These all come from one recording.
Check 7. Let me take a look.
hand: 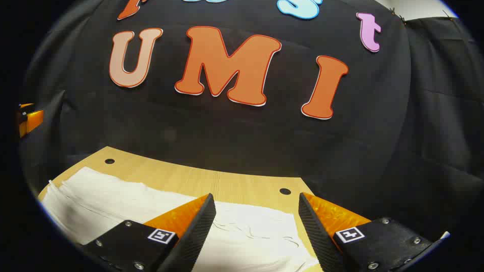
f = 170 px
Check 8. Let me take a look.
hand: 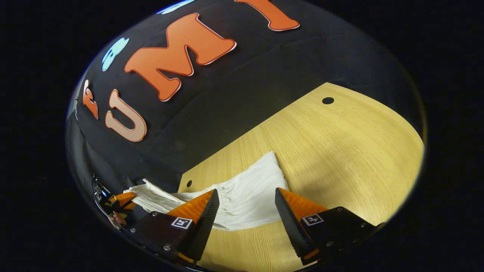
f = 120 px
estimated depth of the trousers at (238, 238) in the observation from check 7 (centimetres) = 35.1
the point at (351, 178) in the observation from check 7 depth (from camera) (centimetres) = 70.2
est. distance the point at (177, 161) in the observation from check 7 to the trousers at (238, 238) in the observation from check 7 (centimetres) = 46.0
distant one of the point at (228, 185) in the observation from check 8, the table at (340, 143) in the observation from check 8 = point at (228, 185) in the observation from check 8
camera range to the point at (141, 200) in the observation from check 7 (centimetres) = 40.0
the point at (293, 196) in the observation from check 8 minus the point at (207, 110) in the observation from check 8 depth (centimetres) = -33.1
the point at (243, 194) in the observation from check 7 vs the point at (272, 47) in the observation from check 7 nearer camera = point at (272, 47) in the observation from check 7
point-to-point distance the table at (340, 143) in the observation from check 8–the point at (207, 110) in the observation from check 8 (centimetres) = 46.7
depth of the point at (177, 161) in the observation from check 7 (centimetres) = 67.5
